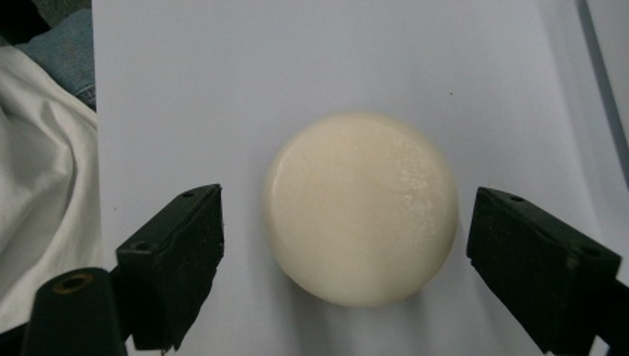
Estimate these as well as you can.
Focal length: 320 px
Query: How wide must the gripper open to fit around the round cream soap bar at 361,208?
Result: about 5.9 centimeters
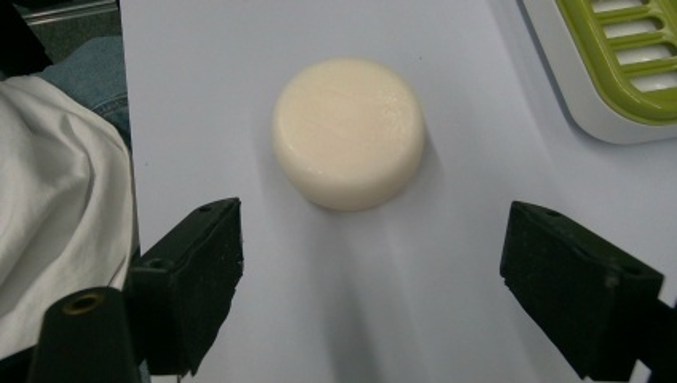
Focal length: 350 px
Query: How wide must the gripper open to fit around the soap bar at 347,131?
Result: about 6.1 centimeters
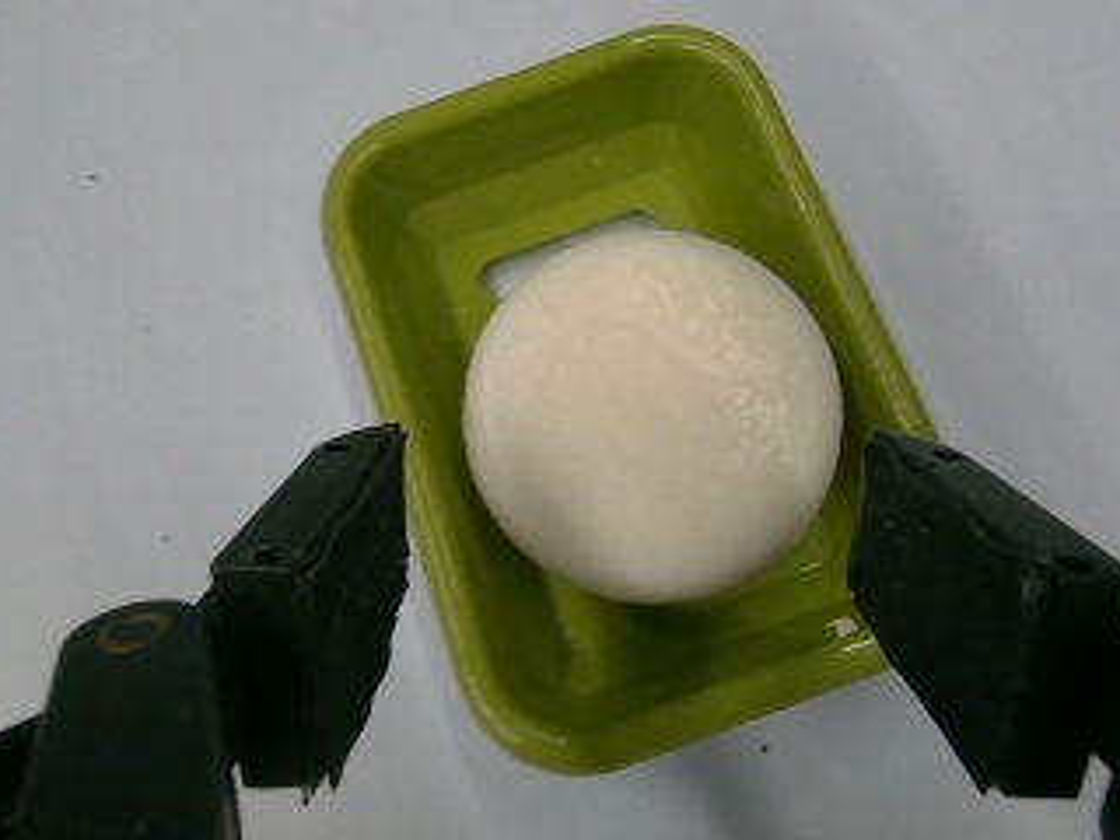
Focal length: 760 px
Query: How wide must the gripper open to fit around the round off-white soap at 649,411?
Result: about 6.2 centimeters
